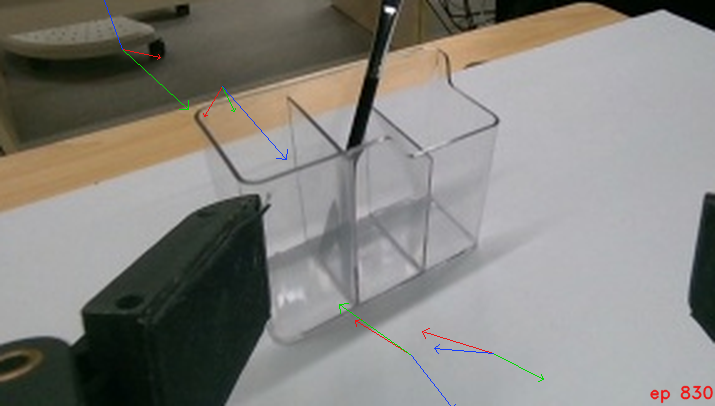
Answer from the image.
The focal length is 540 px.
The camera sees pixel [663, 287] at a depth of 0.281 m.
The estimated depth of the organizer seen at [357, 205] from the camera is 0.234 m.
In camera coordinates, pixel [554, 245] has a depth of 0.308 m.
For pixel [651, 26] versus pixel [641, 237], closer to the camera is pixel [641, 237].
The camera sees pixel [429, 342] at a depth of 0.263 m.
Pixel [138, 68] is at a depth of 1.771 m.
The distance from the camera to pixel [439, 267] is 0.300 m.
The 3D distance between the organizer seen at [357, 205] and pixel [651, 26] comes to 0.489 m.
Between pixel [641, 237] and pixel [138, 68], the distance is 1.746 m.
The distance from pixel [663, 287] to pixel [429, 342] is 0.136 m.
